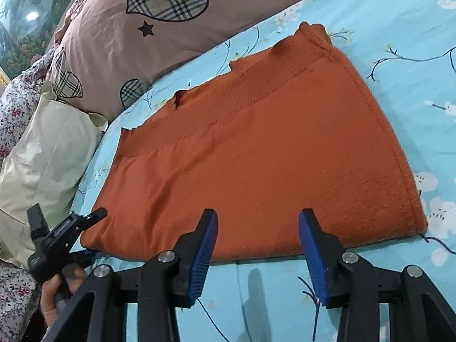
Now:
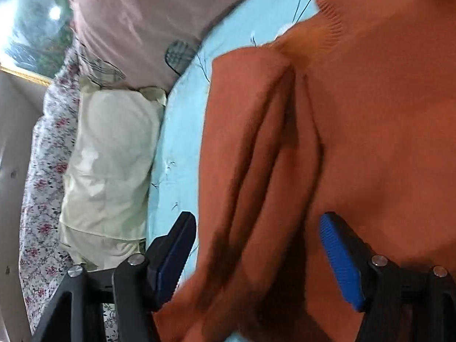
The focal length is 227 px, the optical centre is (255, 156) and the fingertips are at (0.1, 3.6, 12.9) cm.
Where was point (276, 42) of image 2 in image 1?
[202, 85]
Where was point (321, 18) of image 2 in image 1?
[229, 71]
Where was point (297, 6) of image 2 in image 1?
[220, 67]
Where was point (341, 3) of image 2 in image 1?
[240, 63]
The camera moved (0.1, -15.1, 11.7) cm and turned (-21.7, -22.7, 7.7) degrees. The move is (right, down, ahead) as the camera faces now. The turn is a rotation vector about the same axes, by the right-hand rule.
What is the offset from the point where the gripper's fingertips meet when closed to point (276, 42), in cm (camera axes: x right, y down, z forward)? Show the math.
In image 1: (202, 85)
Lens distortion: significant, but it mostly cancels in the depth
With the camera's turn undone = (202, 85) rotated by (21.7, 22.7, -7.7) degrees = (275, -22)
Shift in y = -22 - 42 = -64 px
Pixels from centre = -22 - 156 = -178 px
Depth = (focal length * move down - pixels from centre * move ahead) / shift = (227 * (-15.1) - (-178) * 11.7) / (-64) = (-3427.7 - (-2082.6)) / (-64) = -1345.1 / (-64) = 21.0 cm
Right of the camera ≈ 2.1 cm
Down from the camera ≈ -11.7 cm
From the fingertips = (right, down, depth) - fingertips = (2.1, -11.7, 21.0) - (0.1, 3.6, 12.9) = (2.0, -15.3, 8.1) cm
Between the fingers? no
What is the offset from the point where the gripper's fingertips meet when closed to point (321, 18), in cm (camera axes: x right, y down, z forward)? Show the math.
In image 1: (229, 71)
Lens distortion: too large to triangulate
Depth ≈ 16.2 cm
Right of the camera ≈ 5.6 cm
Down from the camera ≈ -11.9 cm
From the fingertips = (right, down, depth) - fingertips = (5.6, -11.9, 16.2) - (0.1, 3.6, 12.9) = (5.5, -15.5, 3.3) cm
Between the fingers? no
